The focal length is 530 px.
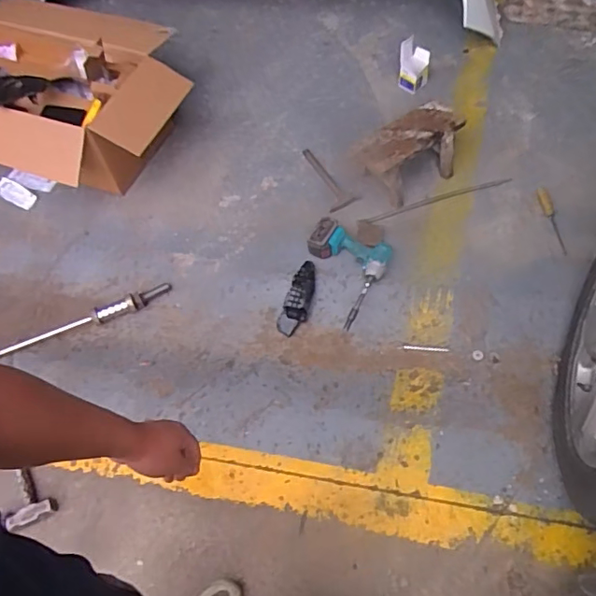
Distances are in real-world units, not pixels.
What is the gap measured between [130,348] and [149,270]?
271 mm

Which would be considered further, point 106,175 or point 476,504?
point 106,175

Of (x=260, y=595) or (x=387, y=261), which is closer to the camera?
(x=260, y=595)

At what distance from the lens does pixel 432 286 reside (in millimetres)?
1627

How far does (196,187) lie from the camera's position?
185.6 cm

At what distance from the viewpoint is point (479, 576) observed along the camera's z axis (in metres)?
1.203

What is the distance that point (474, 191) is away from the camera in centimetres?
178.8

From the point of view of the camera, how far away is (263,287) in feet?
5.470

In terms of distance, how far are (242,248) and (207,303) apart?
22.1 centimetres

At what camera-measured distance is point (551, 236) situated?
1.647 m

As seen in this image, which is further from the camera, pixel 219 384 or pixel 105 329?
pixel 105 329

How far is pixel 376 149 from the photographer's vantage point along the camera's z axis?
1686 millimetres

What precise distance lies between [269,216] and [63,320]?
0.771m

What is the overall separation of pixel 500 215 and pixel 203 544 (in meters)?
1.325

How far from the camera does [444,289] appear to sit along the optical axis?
5.330 ft

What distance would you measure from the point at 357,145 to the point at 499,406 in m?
0.904

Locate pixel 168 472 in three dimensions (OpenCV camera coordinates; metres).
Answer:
(-0.164, 0.221, 0.673)

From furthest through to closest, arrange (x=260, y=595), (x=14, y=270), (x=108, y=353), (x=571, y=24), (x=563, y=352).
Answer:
1. (x=571, y=24)
2. (x=14, y=270)
3. (x=108, y=353)
4. (x=563, y=352)
5. (x=260, y=595)

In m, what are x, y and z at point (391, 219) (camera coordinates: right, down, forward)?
(0.308, -0.259, 1.738)

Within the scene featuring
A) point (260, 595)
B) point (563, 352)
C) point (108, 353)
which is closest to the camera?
point (260, 595)

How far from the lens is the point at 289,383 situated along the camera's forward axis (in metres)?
1.513

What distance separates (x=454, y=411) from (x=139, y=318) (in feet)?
3.254

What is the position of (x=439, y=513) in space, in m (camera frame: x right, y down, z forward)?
(0.345, 0.524, 1.290)
